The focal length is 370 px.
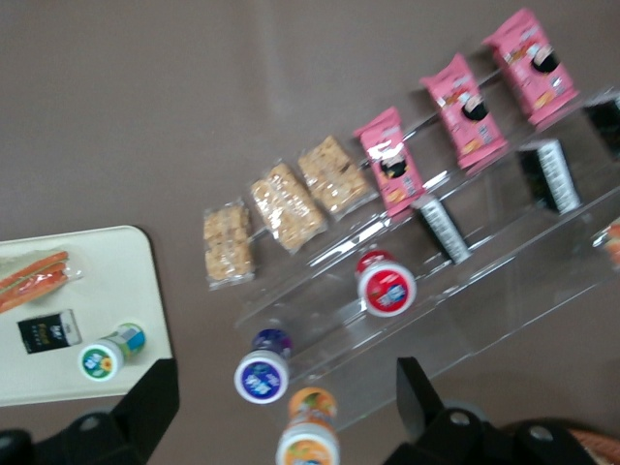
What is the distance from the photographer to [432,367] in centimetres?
55.7

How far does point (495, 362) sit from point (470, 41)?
0.456m

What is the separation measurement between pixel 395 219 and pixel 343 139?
0.449ft

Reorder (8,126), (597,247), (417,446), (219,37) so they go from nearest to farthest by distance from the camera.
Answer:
(417,446) < (597,247) < (219,37) < (8,126)

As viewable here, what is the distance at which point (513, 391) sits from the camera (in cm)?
55.6

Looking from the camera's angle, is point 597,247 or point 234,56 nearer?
point 597,247

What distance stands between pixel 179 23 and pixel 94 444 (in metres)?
0.557

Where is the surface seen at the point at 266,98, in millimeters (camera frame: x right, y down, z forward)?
(-66, -187, 516)

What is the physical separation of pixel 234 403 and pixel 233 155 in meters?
0.384

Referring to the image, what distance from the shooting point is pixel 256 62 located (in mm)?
510

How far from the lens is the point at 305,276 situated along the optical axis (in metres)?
0.544

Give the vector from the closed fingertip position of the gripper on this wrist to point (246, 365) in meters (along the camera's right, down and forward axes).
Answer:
(-0.062, 0.086, 0.237)

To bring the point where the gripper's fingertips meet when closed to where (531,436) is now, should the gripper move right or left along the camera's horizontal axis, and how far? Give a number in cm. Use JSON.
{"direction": "right", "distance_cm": 6.2}

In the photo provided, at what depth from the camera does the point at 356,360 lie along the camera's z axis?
1.843ft

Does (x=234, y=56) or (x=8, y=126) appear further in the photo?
(x=8, y=126)

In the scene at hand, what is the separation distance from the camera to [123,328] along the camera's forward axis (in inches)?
22.07

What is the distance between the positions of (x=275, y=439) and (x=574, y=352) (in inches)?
18.58

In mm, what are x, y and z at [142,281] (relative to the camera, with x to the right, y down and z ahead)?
(-261, 74, 566)

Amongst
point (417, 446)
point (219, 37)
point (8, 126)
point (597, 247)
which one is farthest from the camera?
point (8, 126)

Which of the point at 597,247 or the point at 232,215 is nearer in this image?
the point at 597,247

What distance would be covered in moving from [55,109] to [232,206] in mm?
296

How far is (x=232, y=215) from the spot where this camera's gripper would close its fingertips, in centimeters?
38.3

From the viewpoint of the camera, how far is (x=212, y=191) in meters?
0.540

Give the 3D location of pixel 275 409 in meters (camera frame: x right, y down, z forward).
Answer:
(-0.056, 0.254, 0.536)

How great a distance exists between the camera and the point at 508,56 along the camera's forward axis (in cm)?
43.5

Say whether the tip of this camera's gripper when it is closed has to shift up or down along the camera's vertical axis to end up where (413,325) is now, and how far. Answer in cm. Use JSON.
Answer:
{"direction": "down", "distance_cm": 8.4}

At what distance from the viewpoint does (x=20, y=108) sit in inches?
21.29
